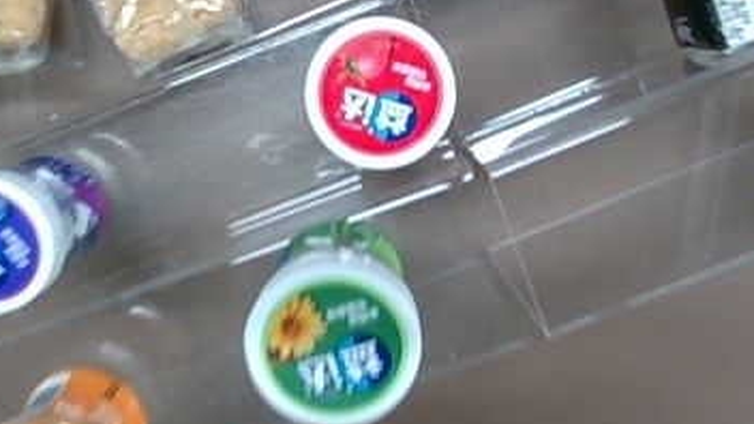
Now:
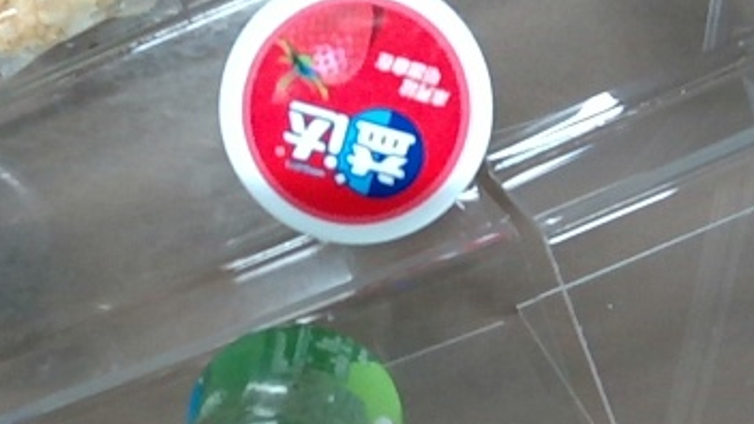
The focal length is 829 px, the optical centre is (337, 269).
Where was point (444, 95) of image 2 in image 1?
[429, 85]
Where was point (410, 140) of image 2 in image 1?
[409, 109]
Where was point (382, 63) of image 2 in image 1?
[395, 67]
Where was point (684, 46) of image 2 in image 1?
[606, 64]
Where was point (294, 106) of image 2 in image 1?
[346, 90]
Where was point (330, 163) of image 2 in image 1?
[365, 122]
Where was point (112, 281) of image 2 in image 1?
[195, 226]
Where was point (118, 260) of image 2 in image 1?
[201, 210]
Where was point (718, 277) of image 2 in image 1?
[633, 231]
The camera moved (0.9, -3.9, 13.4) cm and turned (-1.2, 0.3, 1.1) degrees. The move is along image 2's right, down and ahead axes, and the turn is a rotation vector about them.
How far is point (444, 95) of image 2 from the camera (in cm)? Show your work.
Match in image 1: (429, 85)
Lens distortion: small
With the camera's turn undone = (429, 85) rotated by (1.2, -0.3, -1.1) degrees = (421, 65)
Parallax in y = 65 - 95 = -30 px
Pixels from centre = 65 - 269 = -204 px
Depth = (focal length × move down - pixels from centre × move ahead) / parallax = (829 × (-3.9) - (-204) × 13.4) / (-30) = (-3233.1 - (-2733.6)) / (-30) = -499.5 / (-30) = 16.6 cm
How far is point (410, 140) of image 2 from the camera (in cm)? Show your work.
Match in image 1: (409, 109)
Lens distortion: small
With the camera's turn undone = (409, 109) rotated by (1.2, -0.3, -1.1) degrees = (402, 90)
Parallax in y = 90 - 140 = -50 px
Pixels from centre = 90 - 269 = -179 px
Depth = (focal length × move down - pixels from centre × move ahead) / parallax = (829 × (-3.9) - (-179) × 13.4) / (-50) = (-3233.1 - (-2398.6)) / (-50) = -834.5 / (-50) = 16.7 cm
